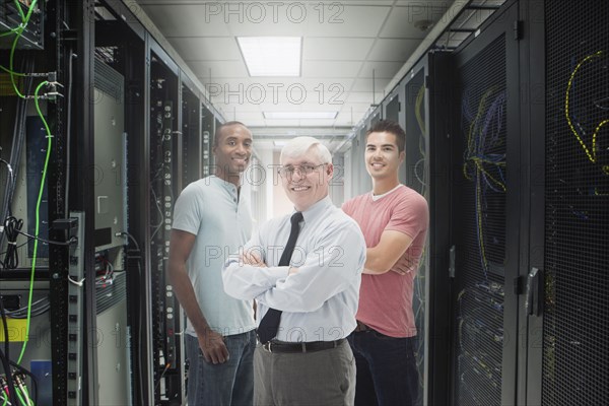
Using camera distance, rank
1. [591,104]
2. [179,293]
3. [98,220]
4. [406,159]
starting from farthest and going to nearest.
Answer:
[406,159]
[179,293]
[98,220]
[591,104]

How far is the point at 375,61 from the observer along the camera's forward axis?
103 inches

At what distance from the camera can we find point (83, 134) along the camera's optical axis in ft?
3.79

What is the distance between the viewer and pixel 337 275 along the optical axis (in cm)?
125

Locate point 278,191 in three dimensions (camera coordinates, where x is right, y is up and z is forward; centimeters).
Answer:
(-11, 5, 148)

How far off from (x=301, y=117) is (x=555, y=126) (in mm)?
1149

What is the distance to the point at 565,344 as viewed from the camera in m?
1.05

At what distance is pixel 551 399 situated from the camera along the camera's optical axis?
3.60 feet

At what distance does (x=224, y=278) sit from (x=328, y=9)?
156 centimetres

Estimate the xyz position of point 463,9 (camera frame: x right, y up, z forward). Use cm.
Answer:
(72, 88, 157)

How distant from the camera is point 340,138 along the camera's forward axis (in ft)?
6.36

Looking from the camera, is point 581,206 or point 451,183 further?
point 451,183

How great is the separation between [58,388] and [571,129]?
71.5 inches

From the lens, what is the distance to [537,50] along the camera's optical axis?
117 centimetres

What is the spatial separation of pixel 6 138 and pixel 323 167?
1.17 m

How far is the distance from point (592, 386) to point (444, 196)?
1038 millimetres

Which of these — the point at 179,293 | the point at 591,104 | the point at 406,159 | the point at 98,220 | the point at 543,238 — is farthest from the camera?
the point at 406,159

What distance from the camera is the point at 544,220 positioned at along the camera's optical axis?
112 cm

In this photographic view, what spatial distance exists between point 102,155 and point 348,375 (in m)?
1.35

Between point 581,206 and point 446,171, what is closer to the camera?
point 581,206

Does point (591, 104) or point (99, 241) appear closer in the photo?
point (591, 104)

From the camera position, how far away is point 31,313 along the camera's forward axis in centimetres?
120

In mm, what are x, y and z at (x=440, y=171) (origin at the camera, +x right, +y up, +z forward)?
(720, 170, 1838)
